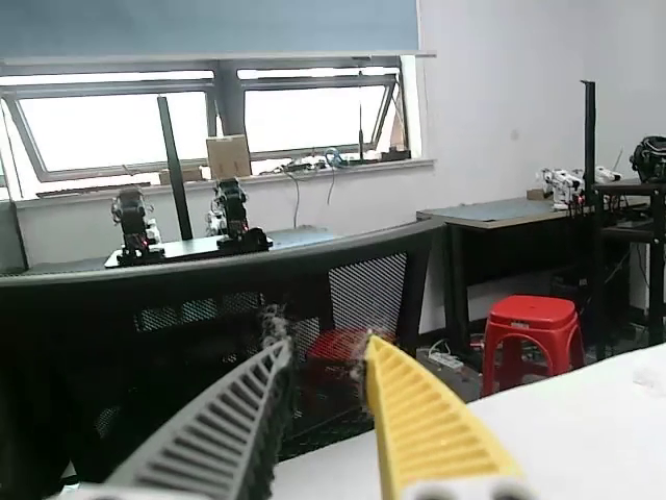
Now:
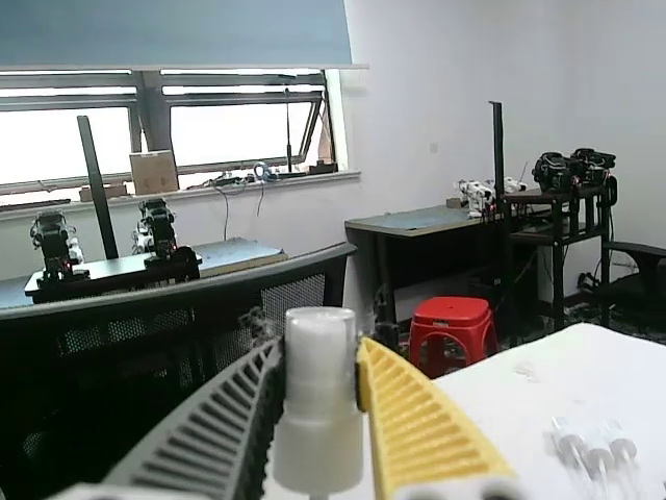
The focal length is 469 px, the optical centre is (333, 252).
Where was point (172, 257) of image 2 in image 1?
[243, 239]
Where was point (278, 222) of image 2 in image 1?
[347, 210]
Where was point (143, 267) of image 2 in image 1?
[215, 247]
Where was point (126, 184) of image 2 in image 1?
[202, 169]
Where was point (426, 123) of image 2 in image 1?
[508, 108]
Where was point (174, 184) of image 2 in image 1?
[247, 170]
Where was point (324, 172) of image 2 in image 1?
[396, 159]
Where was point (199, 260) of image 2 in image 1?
[269, 243]
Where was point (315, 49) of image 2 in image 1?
[393, 31]
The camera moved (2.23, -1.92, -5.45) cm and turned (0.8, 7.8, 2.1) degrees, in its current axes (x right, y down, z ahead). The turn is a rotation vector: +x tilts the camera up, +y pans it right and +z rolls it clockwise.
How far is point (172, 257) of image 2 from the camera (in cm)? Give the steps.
In image 1: (243, 239)
Lens distortion: small
Without the rotation = (243, 239) rotated by (-0.8, -7.8, -2.1) degrees = (174, 250)
Disparity in y = 250 - 257 = -7 px, too small to triangulate
Estimated depth ≈ 109.9 cm
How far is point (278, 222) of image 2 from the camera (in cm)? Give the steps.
In image 1: (347, 210)
Lens distortion: small
Without the rotation = (347, 210) rotated by (-0.8, -7.8, -2.1) degrees = (282, 217)
Disparity in y = 217 - 222 = -5 px, too small to triangulate
Estimated depth ≈ 207.0 cm
